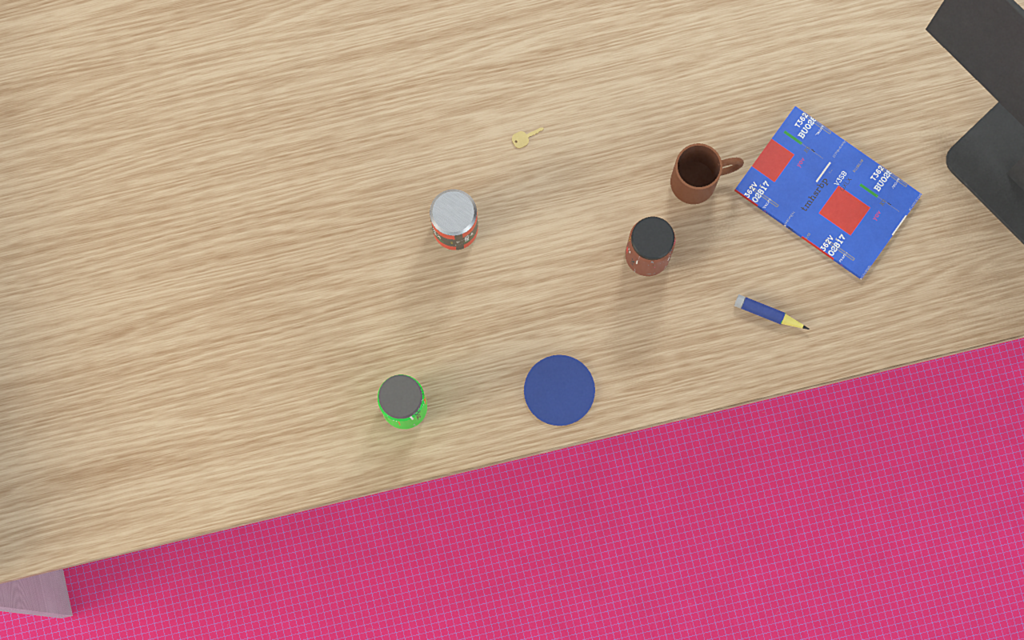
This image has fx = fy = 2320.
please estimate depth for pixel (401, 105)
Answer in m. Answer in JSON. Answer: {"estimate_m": 3.4}
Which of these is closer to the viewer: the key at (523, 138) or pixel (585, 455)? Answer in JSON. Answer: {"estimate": "key at (523, 138)"}
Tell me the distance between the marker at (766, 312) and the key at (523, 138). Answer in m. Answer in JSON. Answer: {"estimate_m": 0.4}
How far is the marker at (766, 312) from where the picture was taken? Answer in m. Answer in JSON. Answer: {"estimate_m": 3.3}
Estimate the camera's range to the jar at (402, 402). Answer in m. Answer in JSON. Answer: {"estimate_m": 3.2}
